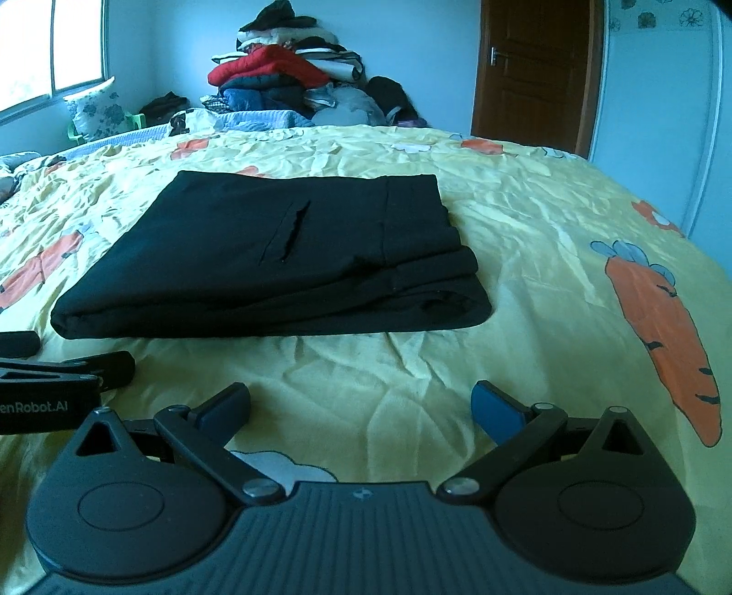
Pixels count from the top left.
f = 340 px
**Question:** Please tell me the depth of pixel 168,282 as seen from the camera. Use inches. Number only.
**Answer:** 6.9

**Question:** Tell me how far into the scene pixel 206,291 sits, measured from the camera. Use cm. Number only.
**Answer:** 16.4

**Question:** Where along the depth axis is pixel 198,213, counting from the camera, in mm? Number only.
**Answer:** 254

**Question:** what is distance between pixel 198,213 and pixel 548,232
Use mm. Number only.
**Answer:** 305

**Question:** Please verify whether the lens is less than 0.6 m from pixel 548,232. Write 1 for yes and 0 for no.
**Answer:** 1

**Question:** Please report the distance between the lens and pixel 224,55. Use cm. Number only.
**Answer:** 170.5

